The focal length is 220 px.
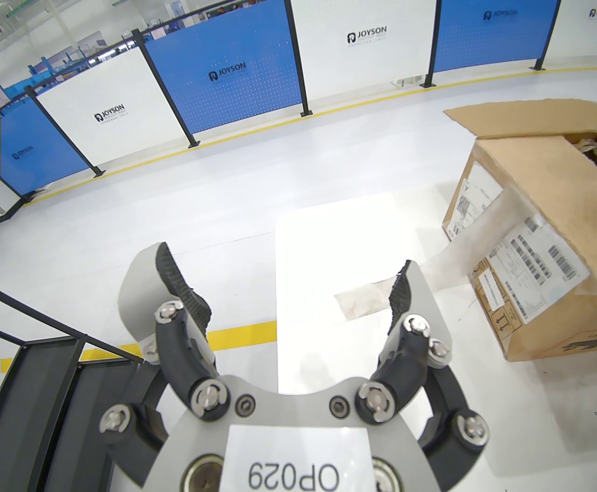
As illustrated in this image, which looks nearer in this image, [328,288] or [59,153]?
[328,288]

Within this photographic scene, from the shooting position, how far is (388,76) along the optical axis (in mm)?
2380

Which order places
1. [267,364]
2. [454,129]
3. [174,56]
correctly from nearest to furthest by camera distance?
[267,364]
[454,129]
[174,56]

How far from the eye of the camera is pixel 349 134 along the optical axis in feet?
6.678

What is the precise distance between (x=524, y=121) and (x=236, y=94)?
276.3cm

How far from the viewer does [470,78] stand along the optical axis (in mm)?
2407

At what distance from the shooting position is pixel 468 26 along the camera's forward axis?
2.025m

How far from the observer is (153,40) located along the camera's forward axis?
77.31 inches

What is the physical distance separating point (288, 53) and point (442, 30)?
64.15 inches

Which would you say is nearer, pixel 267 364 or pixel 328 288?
pixel 328 288

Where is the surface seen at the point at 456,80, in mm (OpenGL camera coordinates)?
(1953, 2010, -2428)

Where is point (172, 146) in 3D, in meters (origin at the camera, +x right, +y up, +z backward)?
(-1.473, 1.327, -2.728)

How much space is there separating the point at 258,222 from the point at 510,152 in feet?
4.381

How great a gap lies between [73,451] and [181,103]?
9.753 feet

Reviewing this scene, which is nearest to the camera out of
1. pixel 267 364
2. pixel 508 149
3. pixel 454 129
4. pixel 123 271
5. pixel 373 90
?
pixel 508 149

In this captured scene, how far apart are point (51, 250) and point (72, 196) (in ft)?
3.381

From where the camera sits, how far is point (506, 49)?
2163 millimetres

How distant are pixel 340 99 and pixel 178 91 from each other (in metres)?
1.809

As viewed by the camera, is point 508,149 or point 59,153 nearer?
point 508,149

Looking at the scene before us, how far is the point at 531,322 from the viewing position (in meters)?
0.215

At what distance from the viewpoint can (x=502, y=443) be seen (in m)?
0.208

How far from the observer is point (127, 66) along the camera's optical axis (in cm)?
208.8

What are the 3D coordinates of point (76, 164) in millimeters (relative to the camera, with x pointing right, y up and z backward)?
(-2787, 1139, -2721)
